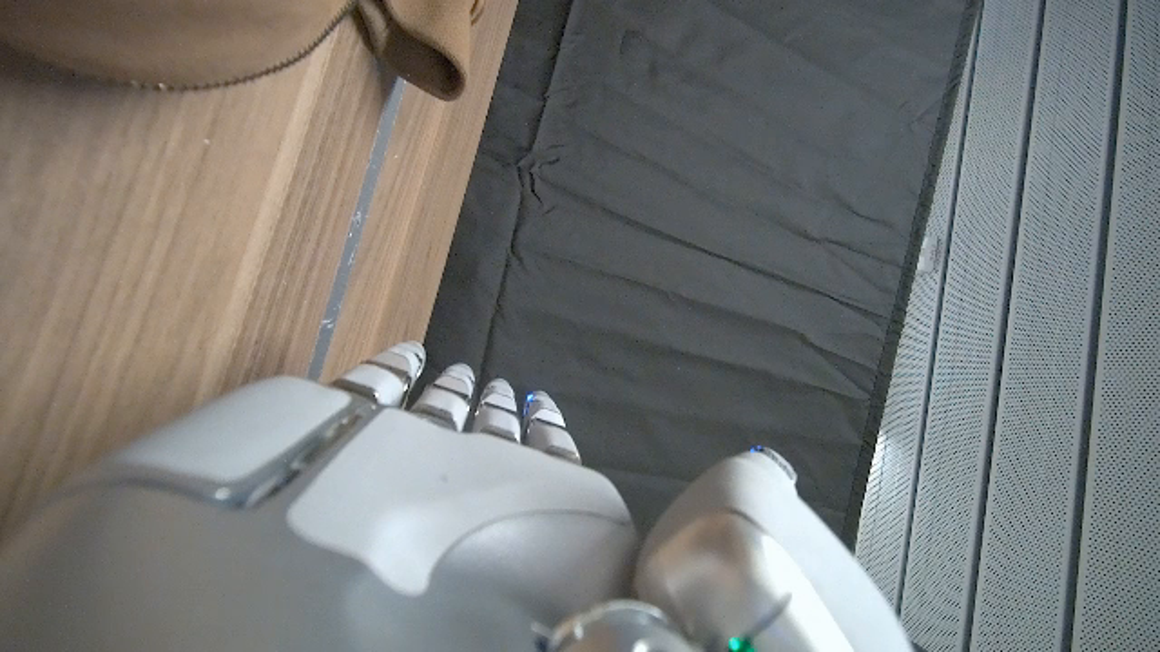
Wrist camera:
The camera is 116 mm above the table.
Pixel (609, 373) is 273 mm above the table.
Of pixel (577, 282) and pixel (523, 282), pixel (523, 282) is lower.
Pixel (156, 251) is 0 mm above the table.
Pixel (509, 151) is 29 mm above the table.
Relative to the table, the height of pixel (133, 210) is 0 mm.
